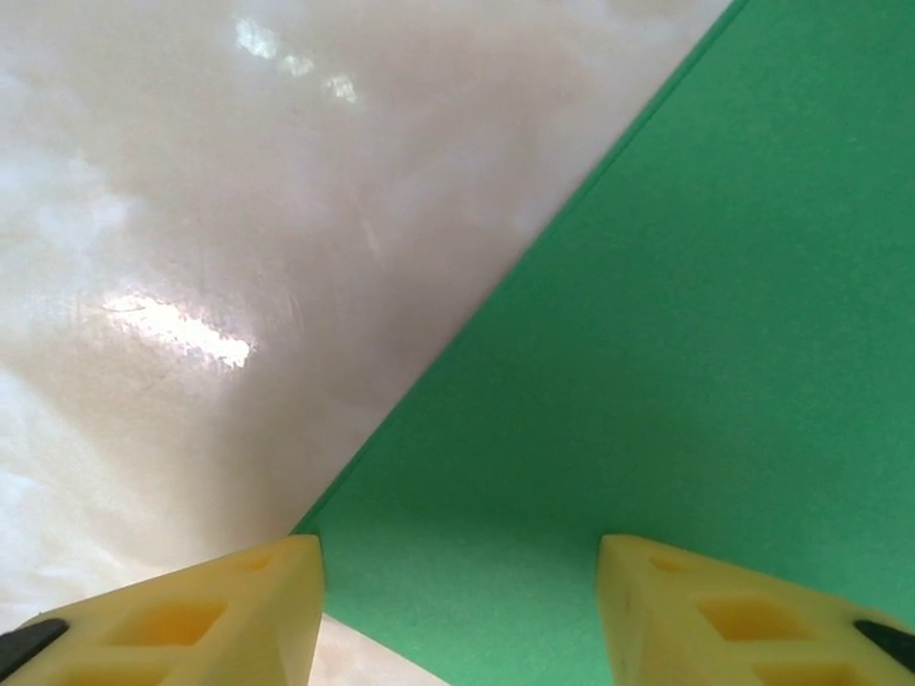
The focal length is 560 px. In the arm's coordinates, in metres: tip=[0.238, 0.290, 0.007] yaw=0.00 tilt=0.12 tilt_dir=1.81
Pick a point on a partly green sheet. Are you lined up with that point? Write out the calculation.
Partly green sheet: at (688, 372)
Going straight down, the gripper lands at: (461, 561)
Gap right in the image: about 0.032 m
Gap up in the image: about 0.035 m
Image right, in the arm's axes = (cos(yaw), sin(yaw)) = (cos(0.00), sin(0.00)) = (1.000, 0.000)
Image up, in the arm's axes = (-sin(yaw), cos(yaw)) = (0.000, 1.000)
Move = gap right * image right + gap up * image up = 0.032 * (1.000, 0.000) + 0.035 * (0.000, 1.000) = (0.032, 0.035) m
New position = tip + move = (0.238, 0.290) + (0.032, 0.035) = (0.270, 0.325) m
Length of the move = sqrt(0.032^2 + 0.035^2) = 0.047 m
Lined up (within 0.02 m)? 0.047 >= 0.02, so no
